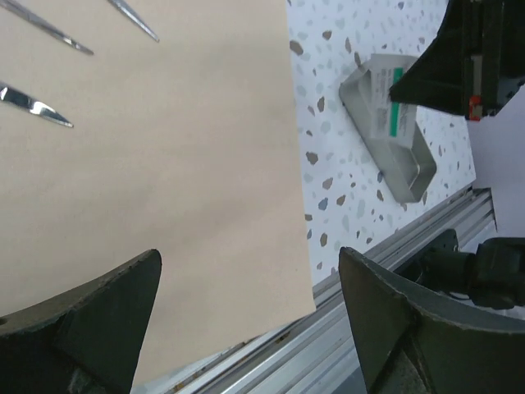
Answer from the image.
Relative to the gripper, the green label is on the right.
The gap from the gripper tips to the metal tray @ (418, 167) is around 17 in.
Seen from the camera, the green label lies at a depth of 12 in.
